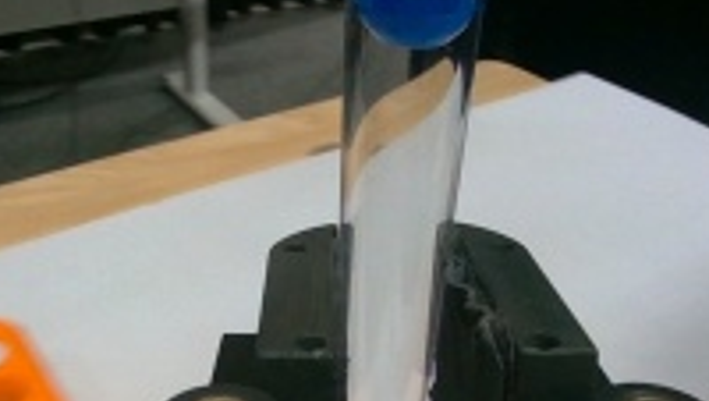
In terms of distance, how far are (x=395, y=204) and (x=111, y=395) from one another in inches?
10.93

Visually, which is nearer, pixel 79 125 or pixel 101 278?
pixel 101 278

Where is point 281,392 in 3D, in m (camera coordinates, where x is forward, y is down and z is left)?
(0.078, 0.020, 0.008)

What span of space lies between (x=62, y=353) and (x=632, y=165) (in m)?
0.394

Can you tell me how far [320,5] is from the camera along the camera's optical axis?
2686 mm

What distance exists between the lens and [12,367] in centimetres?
26.3

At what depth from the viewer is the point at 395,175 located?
73mm

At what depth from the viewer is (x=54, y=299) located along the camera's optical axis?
1.204 ft

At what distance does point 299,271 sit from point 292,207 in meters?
0.364

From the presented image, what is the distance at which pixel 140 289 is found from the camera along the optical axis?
0.380m

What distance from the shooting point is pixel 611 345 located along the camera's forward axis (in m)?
0.377

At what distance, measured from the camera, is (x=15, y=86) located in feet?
6.512

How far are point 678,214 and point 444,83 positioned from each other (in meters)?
0.463

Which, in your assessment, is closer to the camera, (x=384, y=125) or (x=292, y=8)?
(x=384, y=125)

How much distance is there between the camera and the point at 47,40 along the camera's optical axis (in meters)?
2.176

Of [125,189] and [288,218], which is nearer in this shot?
[288,218]

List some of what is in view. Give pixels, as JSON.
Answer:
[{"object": "clear tube", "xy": [402, 282]}]

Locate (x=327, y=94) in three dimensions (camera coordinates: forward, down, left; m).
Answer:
(2.114, -0.284, 0.074)
